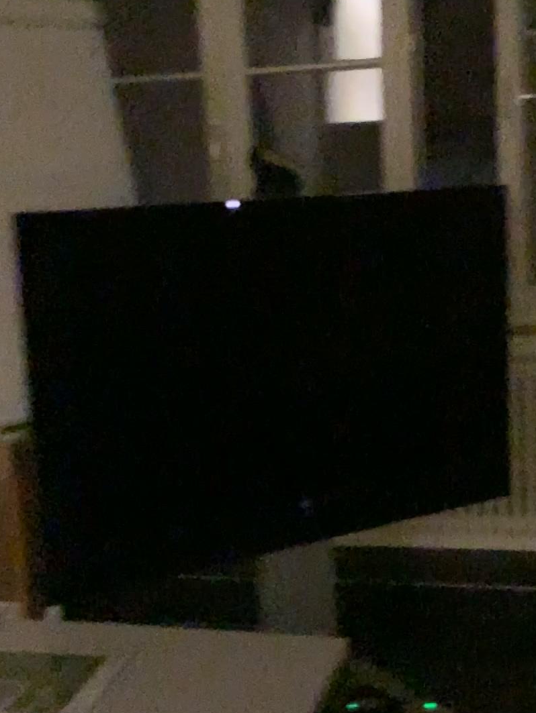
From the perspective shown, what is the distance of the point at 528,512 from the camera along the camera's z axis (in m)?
3.62

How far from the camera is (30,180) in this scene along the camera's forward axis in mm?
2740

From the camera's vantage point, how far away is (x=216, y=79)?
3709 millimetres

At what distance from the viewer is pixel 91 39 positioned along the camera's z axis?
2.91 m

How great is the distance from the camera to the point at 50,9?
2.81m

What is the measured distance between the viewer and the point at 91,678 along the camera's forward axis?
161cm

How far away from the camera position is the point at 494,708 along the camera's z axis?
2872 mm
